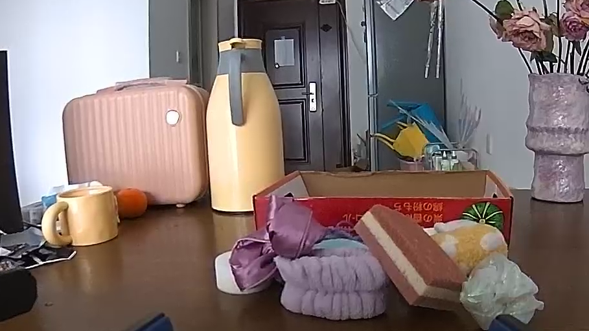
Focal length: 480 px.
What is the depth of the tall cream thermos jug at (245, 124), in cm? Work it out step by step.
Real span ≈ 13.4 cm
Edge pixels: (207, 127), (280, 122)
Apparent span = √((280 - 207)² + (127 - 122)²) = 73 px
Distance from the camera = focal length · real span / apparent span = 480 · 13.4 / 73 = 88.1 cm
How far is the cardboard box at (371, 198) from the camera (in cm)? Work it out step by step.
Real span ≈ 33.8 cm
Edge pixels: (259, 192), (512, 207)
Apparent span = √((512 - 259)² + (207 - 192)²) = 253 px
Distance from the camera = focal length · real span / apparent span = 480 · 33.8 / 253 = 64.1 cm
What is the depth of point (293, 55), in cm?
498.8
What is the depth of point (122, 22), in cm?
287.2
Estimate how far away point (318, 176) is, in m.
0.837
